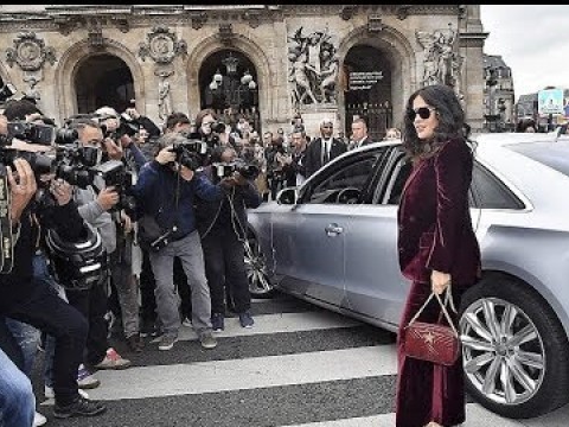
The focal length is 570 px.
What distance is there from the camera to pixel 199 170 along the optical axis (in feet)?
16.3

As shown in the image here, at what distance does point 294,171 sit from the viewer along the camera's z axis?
35.7 feet

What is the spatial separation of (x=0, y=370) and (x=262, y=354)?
7.72 feet

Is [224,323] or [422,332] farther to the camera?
[224,323]

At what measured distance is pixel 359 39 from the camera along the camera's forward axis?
25.9 meters

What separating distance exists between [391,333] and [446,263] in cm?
221

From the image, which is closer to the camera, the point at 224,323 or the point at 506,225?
the point at 506,225

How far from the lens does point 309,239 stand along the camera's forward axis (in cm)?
500

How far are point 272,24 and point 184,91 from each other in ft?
16.0

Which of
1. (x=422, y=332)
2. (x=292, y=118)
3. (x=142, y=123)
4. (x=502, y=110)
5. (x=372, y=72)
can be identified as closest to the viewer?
(x=422, y=332)

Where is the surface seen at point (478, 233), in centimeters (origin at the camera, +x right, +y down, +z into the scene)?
(115, 12, 335)

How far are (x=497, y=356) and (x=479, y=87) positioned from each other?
91.2ft

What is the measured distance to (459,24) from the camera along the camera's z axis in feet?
87.0

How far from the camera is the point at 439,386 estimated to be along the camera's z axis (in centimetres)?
285

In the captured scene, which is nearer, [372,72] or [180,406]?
[180,406]

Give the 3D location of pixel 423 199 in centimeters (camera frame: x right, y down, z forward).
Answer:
(68, -7, 277)

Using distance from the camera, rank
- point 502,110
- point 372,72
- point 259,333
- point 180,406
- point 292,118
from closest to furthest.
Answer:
point 180,406
point 259,333
point 292,118
point 372,72
point 502,110

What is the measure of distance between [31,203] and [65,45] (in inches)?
950

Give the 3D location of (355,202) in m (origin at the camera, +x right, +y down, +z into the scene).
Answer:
(0.56, -0.09, 4.55)

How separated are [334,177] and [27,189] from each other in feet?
9.47

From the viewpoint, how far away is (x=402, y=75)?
2639 centimetres

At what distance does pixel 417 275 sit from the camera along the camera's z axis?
2825 mm

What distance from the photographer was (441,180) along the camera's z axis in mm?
2680
